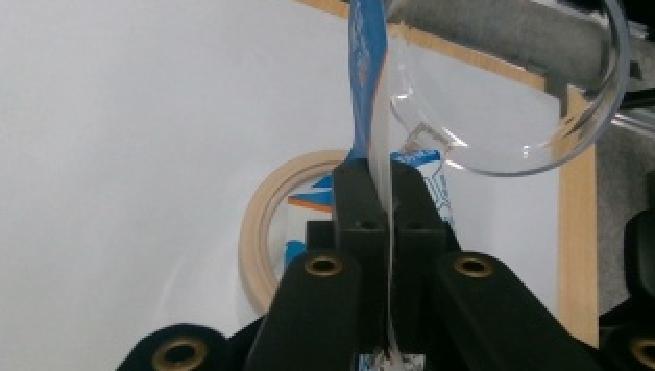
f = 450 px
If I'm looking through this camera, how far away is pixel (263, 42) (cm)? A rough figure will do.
32 cm
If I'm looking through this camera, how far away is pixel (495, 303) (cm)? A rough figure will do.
7 cm
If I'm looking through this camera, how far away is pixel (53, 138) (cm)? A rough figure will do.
26 cm
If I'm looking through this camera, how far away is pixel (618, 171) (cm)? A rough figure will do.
121 cm
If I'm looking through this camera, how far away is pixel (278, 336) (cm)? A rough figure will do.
6 cm
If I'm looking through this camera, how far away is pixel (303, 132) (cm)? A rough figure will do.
30 cm
